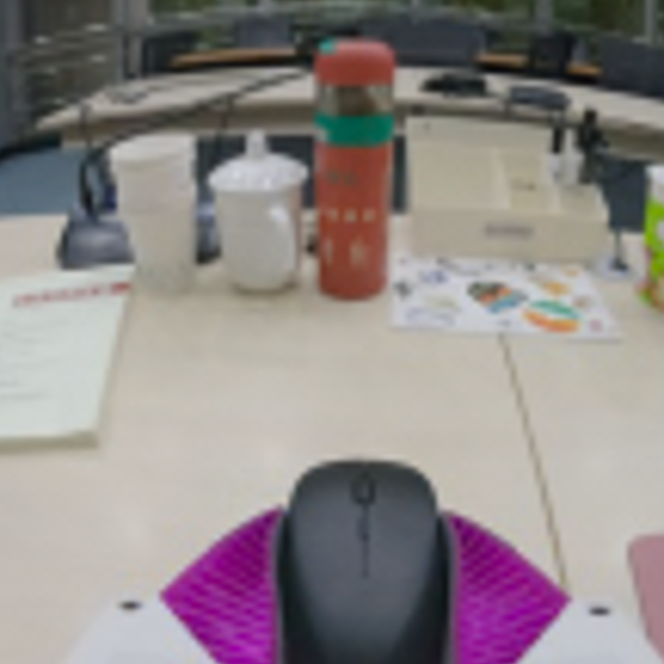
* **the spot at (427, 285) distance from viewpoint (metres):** 0.512
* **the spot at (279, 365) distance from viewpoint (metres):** 0.409
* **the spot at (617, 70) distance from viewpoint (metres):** 2.641
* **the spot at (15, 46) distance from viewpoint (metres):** 4.116
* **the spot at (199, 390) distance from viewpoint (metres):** 0.386
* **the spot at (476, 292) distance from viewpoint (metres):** 0.500
